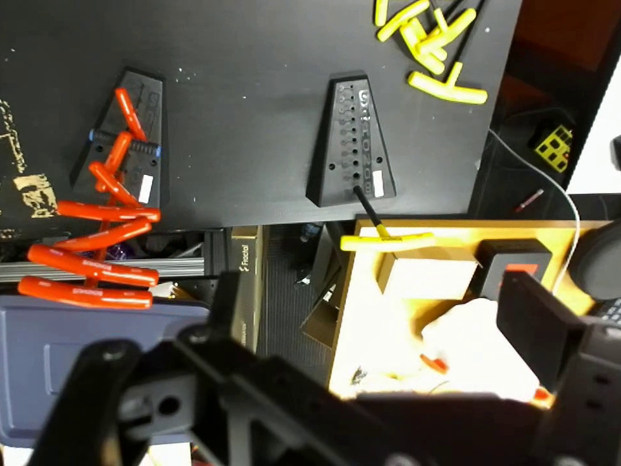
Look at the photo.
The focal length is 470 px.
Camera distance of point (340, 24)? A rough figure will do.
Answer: 67 centimetres
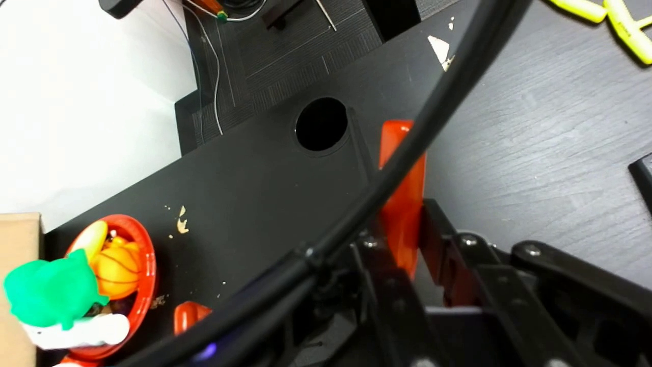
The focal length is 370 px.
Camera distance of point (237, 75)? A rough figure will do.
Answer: 156 centimetres
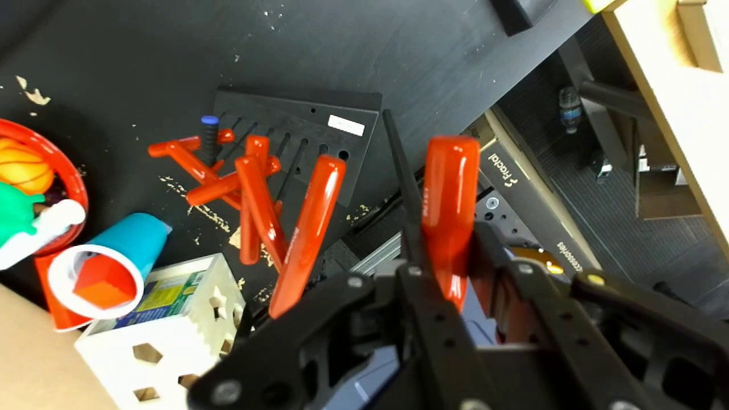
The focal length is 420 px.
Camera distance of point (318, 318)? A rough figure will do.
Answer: 10 centimetres
